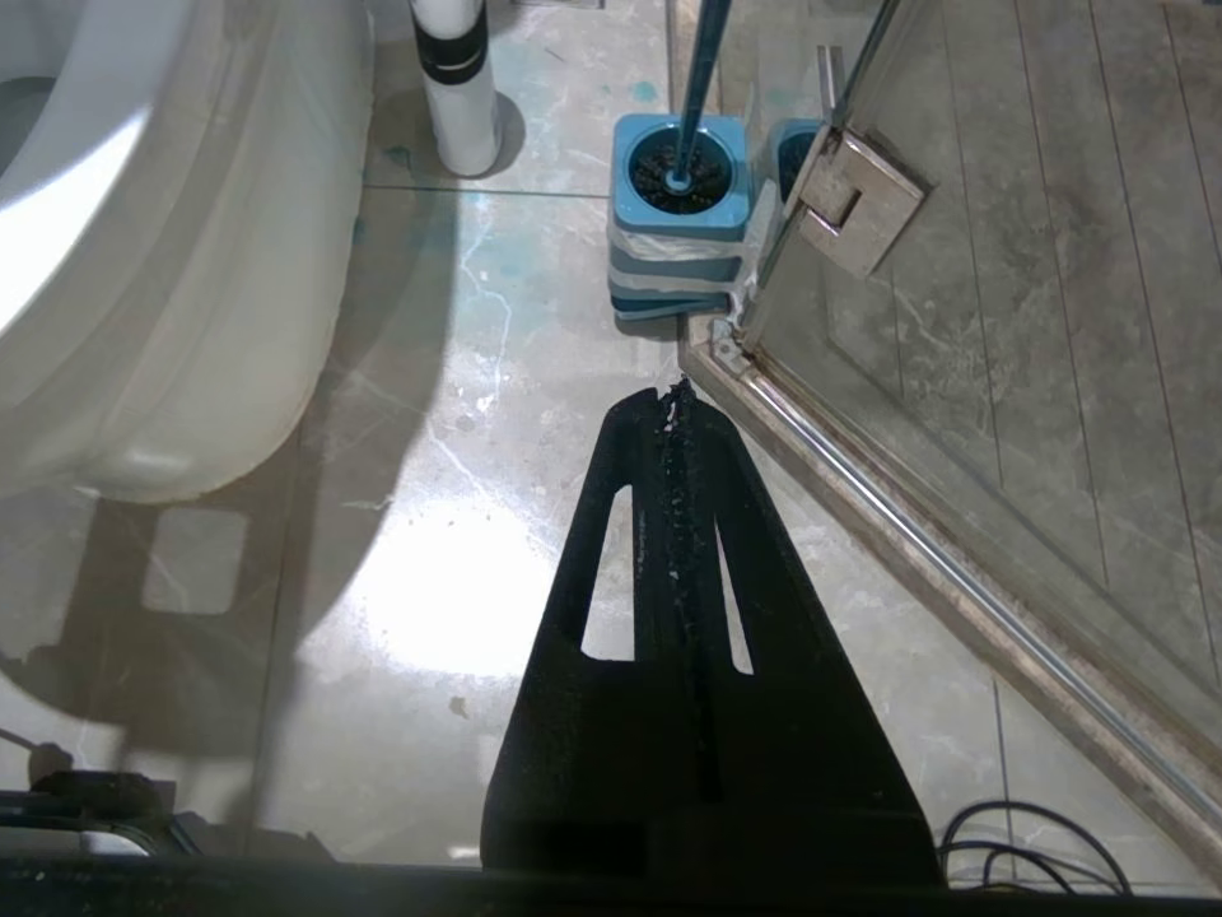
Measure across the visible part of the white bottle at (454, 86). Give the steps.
True size: about 5.6 cm
Endpoints: (425, 90), (493, 81)
Size in pixels = sqrt((493 - 425)^2 + (90 - 81)^2) = 69 px
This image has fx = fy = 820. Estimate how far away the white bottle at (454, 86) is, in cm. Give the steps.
Distance = focal length * true size / size in pixels = 820 * 5.6 / 69 = 66.6 cm
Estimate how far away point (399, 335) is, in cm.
73.0
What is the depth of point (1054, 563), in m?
0.555
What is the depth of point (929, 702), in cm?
62.8
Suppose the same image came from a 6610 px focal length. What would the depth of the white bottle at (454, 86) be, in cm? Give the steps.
Distance = focal length * true size / size in pixels = 6610 * 5.6 / 69 = 536.5 cm
